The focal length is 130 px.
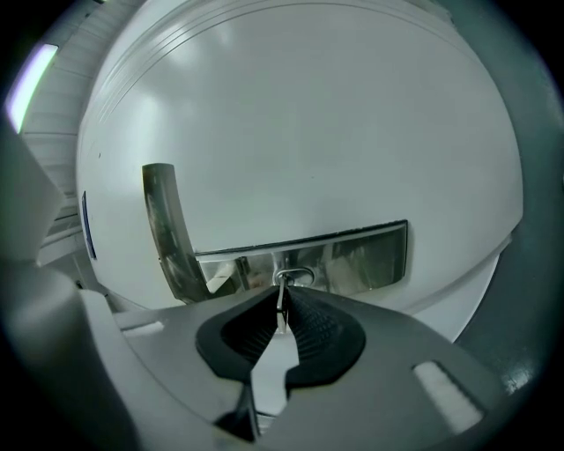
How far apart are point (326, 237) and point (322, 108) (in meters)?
0.133

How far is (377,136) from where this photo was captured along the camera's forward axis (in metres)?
0.110

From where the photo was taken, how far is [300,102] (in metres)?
0.109

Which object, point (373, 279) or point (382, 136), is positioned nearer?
point (382, 136)

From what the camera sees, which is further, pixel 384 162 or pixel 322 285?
pixel 322 285

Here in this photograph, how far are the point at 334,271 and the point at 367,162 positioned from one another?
0.392 feet

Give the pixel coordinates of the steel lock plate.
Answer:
(352, 255)

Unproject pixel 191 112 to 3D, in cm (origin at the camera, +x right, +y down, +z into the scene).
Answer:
(-11.7, -13.5, 11.4)

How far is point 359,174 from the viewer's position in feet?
0.389

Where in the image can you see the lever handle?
(164, 219)

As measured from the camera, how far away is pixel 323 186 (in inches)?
4.83

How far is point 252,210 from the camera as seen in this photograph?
131mm

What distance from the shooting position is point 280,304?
0.095m

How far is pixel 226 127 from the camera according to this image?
0.385ft

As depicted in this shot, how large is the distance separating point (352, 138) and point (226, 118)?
0.443ft

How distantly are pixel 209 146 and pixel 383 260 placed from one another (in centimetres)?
23.3

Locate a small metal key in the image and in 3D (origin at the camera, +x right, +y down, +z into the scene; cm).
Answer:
(281, 298), at (-0.5, 6.0, 9.7)

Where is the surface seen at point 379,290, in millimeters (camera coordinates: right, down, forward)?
(117, 87, 139)

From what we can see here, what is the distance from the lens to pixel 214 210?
0.133m
